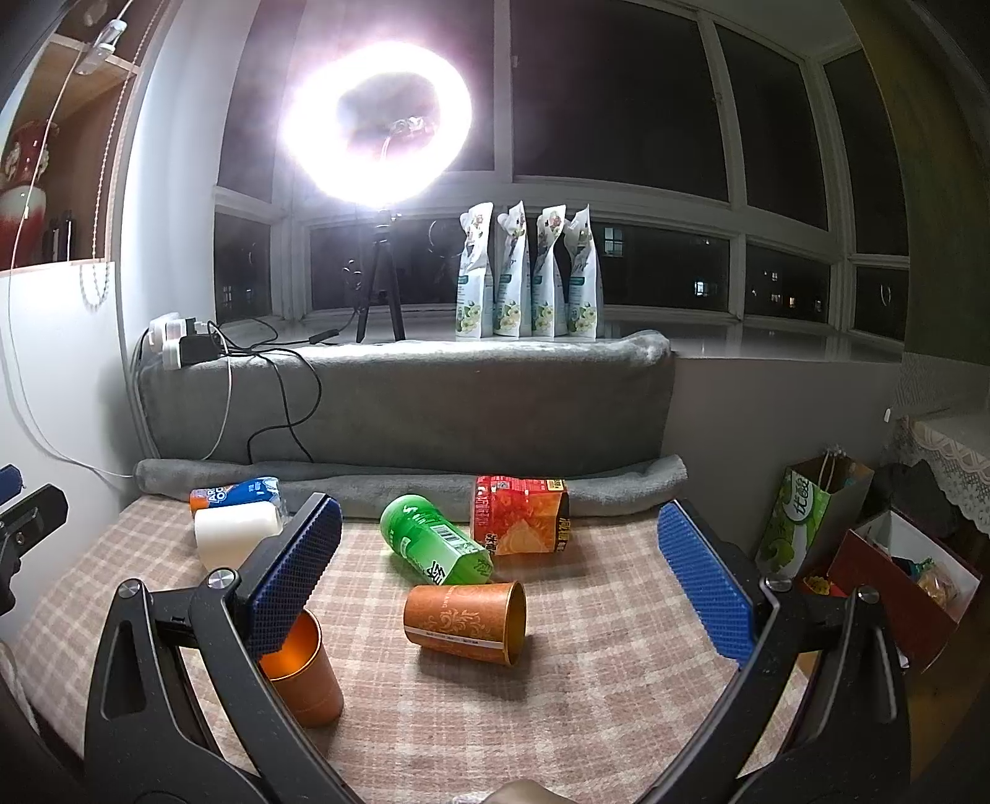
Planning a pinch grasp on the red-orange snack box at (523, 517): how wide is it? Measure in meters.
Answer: ~0.096m.
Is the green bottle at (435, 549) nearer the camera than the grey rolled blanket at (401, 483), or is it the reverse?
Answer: The green bottle.
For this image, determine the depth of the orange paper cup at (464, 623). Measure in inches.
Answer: ~9.2in.
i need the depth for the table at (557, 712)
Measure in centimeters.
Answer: ~19.6cm.
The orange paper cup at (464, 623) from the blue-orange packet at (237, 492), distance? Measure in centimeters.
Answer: ~31.9cm.
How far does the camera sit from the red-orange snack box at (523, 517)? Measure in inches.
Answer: ~13.9in.
